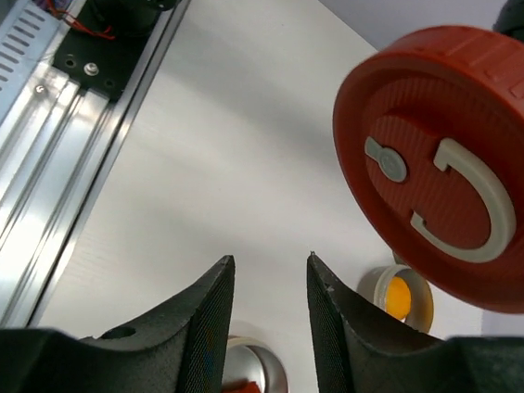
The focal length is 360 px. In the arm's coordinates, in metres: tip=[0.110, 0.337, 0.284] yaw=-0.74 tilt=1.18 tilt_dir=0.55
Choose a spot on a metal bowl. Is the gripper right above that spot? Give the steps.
Metal bowl: pixel (251, 362)
Going straight down, the gripper lands at: (120, 281)
Gap right in the image ≈ 0.148 m
Gap up in the image ≈ -0.090 m
Image right, in the arm's axes = (cos(yaw), sin(yaw)) = (cos(-0.74), sin(-0.74)) = (0.738, -0.674)
Image up, in the arm's axes = (-sin(yaw), cos(yaw)) = (0.674, 0.738)
Move = gap right · image right + gap up · image up = 0.148 · (0.738, -0.674) + (-0.090) · (0.674, 0.738) = (0.049, -0.166) m
Goal = tip + move = (0.110, 0.337) + (0.049, -0.166) = (0.159, 0.171) m
Distance to move = √(0.049² + (-0.166)²) = 0.173 m
Lined up (within 0.02 m)? 0.173 ≥ 0.02, so no
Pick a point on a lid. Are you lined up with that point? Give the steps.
Lid: pixel (453, 121)
Going straight down, the gripper lands at: (120, 281)
Gap right in the image ≈ 0.031 m
Gap up in the image ≈ 0.045 m
Image right, in the arm's axes = (cos(yaw), sin(yaw)) = (cos(-0.74), sin(-0.74)) = (0.738, -0.674)
Image up, in the arm's axes = (-sin(yaw), cos(yaw)) = (0.674, 0.738)
Move = gap right · image right + gap up · image up = 0.031 · (0.738, -0.674) + 0.045 · (0.674, 0.738) = (0.053, 0.012) m
Goal = tip + move = (0.110, 0.337) + (0.053, 0.012) = (0.163, 0.349) m
Distance to move = √(0.053² + 0.012²) = 0.054 m
Lined up (within 0.02 m)? 0.054 ≥ 0.02, so no
